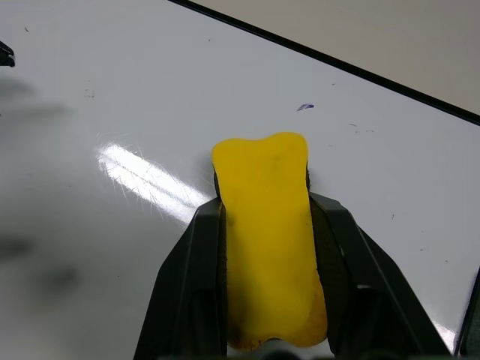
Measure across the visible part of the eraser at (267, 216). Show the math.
Real span: about 6.4 cm
Edges: (260, 140), (279, 338)
Span in the image = sqrt((279 - 260)^2 + (338 - 140)^2) = 199 px
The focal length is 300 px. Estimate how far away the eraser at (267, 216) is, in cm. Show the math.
Distance = focal length * real span / span in the image = 300 * 6.4 / 199 = 9.6 cm
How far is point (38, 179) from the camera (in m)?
0.123
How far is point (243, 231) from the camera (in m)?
0.090
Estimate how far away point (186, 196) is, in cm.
12.1
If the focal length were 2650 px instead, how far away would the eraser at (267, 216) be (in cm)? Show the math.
Distance = focal length * real span / span in the image = 2650 * 6.4 / 199 = 85.2 cm
